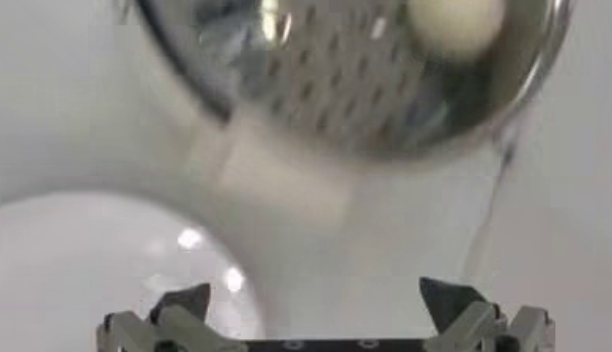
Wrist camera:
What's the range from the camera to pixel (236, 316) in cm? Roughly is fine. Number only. 46
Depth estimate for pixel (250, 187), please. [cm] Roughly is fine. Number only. 28
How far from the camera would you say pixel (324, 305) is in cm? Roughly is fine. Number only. 52
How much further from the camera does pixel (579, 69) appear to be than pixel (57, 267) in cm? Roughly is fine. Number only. 19
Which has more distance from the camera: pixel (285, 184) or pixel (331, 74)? pixel (331, 74)
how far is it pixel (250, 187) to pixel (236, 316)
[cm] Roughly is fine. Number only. 21
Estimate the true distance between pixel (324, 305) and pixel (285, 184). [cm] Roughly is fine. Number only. 27
